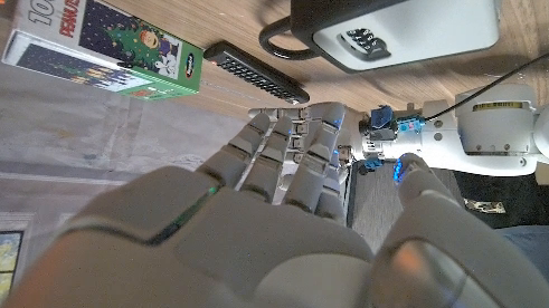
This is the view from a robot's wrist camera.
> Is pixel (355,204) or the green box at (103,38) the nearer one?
the green box at (103,38)
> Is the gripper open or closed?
The robot hand is open, with its fingers extended.
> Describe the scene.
A pale robot hand reaches out in the foreground, with another robotic hand and arm visible beyond it. A wooden surface holds a Peanuts box, a black remote and a grey and black case with number dials. The view is turned sideways.
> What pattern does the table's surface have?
It has a light brown wood-grain pattern.
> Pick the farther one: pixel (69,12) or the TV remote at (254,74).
the TV remote at (254,74)
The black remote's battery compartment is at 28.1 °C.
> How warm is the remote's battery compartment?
The remote's battery compartment is at 28.1 °C.
